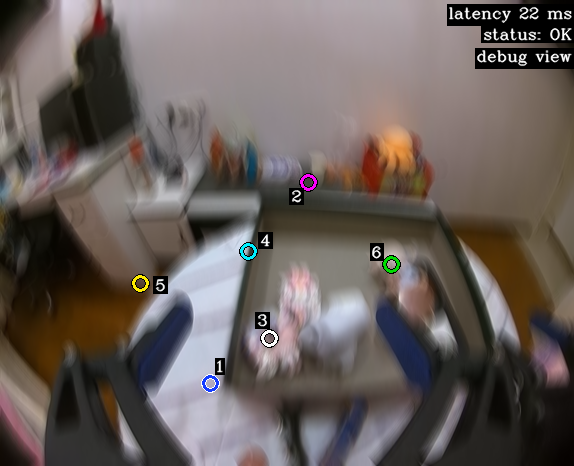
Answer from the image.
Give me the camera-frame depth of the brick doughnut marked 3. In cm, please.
Around 19.7 centimetres
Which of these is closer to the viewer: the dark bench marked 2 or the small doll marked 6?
The small doll
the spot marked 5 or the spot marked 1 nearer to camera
The spot marked 1
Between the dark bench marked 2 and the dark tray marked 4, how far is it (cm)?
Around 85.4 centimetres
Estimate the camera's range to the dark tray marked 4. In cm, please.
Around 23.5 centimetres
